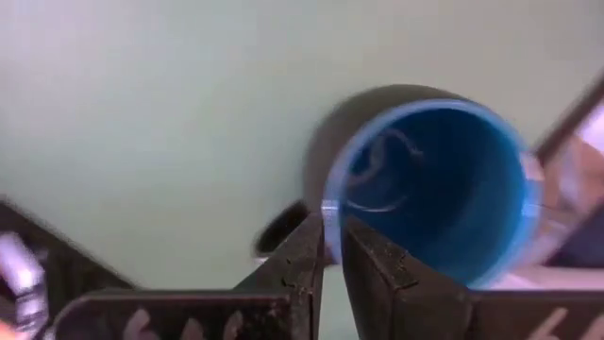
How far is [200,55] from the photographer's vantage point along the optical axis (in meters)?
0.205

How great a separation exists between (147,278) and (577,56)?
353 millimetres

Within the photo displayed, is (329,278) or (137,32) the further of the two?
(329,278)

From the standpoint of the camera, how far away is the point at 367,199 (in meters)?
0.206

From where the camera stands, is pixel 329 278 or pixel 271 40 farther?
pixel 329 278

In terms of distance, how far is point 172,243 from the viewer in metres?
0.231

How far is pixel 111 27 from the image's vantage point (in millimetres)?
201

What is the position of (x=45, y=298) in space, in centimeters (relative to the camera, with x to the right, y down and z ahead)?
(-18.4, 9.0, 21.5)

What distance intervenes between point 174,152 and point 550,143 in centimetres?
27.4

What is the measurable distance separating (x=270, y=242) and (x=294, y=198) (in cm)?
3.9

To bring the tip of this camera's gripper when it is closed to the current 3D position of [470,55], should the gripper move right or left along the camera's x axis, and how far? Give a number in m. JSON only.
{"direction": "right", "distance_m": 0.104}

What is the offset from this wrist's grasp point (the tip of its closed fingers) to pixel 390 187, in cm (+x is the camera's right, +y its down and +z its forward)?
(4.7, -0.9, 9.5)

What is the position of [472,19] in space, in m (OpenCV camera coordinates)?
(0.113, -0.103, 0.204)

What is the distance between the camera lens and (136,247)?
0.760 ft

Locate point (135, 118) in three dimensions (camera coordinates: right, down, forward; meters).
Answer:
(-0.118, -0.038, 0.212)

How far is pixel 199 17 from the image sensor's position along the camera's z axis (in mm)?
200

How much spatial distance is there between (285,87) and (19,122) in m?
0.188

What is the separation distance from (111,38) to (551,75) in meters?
0.303

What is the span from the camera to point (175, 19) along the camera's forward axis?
0.200 meters

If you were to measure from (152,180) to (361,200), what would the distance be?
15.1 centimetres

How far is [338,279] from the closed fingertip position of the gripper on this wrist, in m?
0.145

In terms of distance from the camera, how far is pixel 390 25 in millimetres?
204

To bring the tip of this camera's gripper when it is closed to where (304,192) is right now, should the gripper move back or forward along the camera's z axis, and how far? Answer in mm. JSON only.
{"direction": "forward", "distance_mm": 115}

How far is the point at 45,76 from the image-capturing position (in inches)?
8.10
